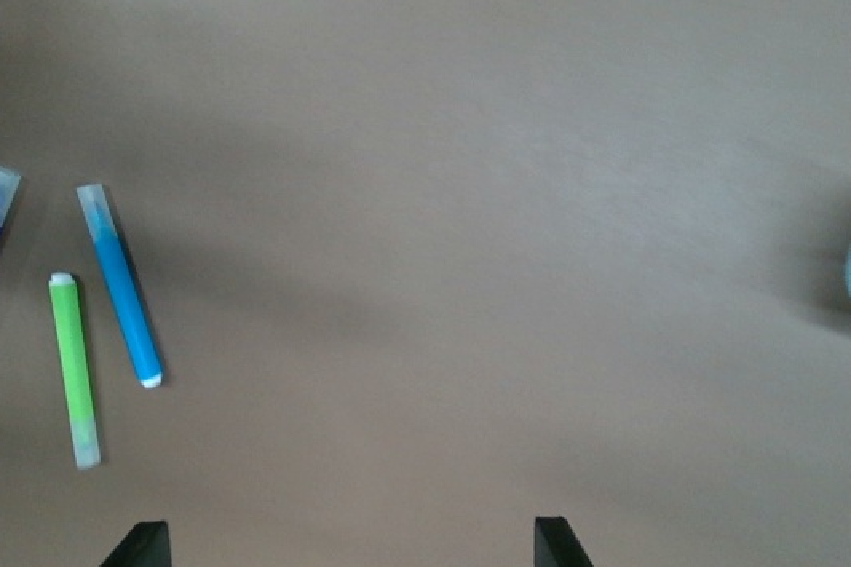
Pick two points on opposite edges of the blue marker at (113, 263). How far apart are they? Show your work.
True size ≈ 13.1 cm
Endpoints: (88, 186), (153, 386)
Size in the image = sqrt((153 - 88)^2 + (386 - 186)^2) = 210 px
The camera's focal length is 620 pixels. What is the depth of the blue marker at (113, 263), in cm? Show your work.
Distance from the camera = focal length * true size / size in the image = 620 * 13.1 / 210 = 38.7 cm
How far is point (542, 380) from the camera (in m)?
0.407
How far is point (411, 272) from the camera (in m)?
0.391
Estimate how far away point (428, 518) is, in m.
0.433
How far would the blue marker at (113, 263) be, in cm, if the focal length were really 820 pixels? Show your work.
Distance from the camera = focal length * true size / size in the image = 820 * 13.1 / 210 = 51.2 cm
